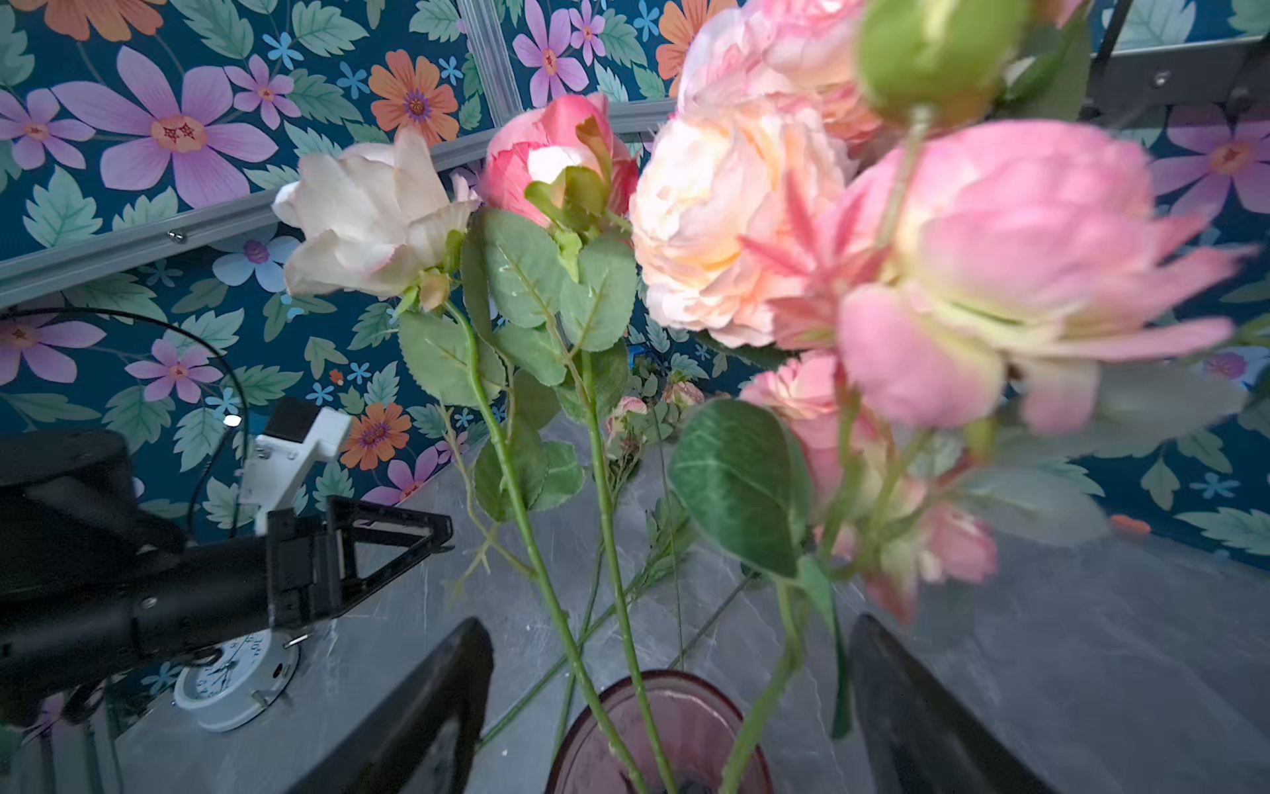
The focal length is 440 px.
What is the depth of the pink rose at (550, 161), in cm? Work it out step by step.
Real span ≈ 6.8 cm
Opposite edges: (484, 172), (628, 149)
Span in pixels = √((628 − 484)² + (172 − 149)²) = 146 px
Distance = focal length × real span / span in pixels = 440 × 6.8 / 146 = 20.5 cm
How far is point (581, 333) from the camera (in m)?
0.201
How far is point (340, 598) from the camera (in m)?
0.262
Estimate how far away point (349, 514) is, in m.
0.282
